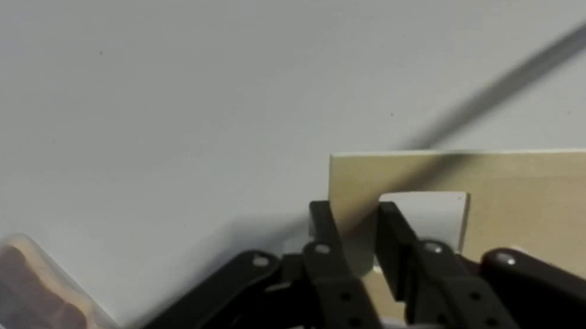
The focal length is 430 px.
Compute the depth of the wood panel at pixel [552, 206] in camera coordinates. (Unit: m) Maybe 0.170 m.
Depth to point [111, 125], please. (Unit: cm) The camera is 20.8 cm from point [111, 125].
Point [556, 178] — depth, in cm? I'd estimate 16.6 cm.
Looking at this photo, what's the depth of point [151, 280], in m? Estimated at 0.234 m.
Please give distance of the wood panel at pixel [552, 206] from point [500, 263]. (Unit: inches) roughly 2.7 in
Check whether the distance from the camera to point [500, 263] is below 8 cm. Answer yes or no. no
